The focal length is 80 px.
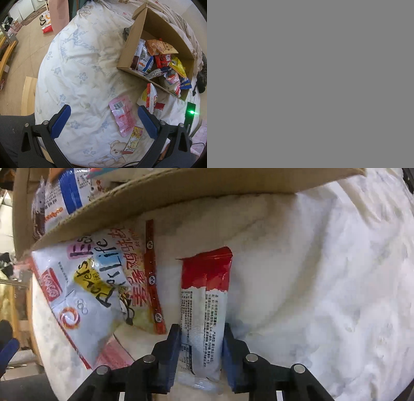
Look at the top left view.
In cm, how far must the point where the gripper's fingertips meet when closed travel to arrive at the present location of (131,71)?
7.9

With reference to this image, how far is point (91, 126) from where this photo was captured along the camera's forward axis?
0.17 m

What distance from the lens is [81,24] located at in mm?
244

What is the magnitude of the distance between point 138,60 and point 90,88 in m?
0.13

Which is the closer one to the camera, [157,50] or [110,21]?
[157,50]

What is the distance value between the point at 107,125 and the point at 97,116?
34 millimetres

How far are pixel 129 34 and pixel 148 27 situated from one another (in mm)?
79

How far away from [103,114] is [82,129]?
0.213 feet

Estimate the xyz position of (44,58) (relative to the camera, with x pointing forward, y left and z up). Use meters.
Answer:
(0.197, 0.196, 0.080)

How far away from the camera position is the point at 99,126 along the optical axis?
17.4 cm

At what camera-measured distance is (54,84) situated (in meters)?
0.18

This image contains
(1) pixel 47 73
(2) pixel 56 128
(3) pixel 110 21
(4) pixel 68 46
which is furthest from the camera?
(3) pixel 110 21

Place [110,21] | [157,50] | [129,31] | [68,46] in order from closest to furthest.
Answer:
[157,50] < [68,46] < [129,31] < [110,21]

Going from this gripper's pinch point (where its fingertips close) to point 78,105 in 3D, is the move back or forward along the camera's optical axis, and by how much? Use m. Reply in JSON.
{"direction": "forward", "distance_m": 0.048}

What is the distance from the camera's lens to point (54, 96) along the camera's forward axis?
168mm

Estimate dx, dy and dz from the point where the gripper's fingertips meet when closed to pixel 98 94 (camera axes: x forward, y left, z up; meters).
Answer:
(0.064, 0.014, 0.005)

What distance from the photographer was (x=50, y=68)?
0.608 feet

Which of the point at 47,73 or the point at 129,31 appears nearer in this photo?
the point at 47,73

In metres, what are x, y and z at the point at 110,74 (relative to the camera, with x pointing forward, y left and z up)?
(0.216, -0.018, 0.023)

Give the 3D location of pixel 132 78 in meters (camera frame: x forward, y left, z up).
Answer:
(0.231, -0.088, 0.015)

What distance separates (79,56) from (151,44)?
200 mm

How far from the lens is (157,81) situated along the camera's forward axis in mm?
242

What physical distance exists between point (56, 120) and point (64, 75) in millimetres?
145

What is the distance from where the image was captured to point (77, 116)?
171mm

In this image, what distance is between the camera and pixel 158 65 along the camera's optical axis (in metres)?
0.19

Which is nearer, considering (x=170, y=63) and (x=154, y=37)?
(x=170, y=63)

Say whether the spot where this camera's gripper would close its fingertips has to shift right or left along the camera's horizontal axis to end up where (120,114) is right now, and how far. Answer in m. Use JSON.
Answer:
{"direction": "right", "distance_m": 0.043}
